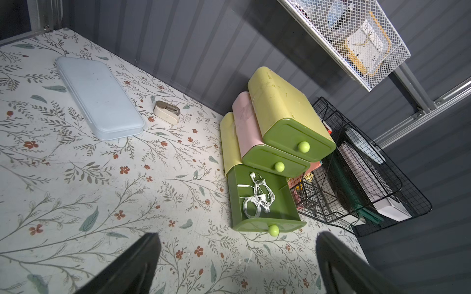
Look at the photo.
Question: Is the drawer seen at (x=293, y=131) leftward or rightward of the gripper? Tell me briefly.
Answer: right

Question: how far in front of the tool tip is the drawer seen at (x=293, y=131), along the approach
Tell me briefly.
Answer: It's 25 cm.

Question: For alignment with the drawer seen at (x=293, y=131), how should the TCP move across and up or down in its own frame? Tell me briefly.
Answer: You'd move 12 cm to the right and 4 cm down.

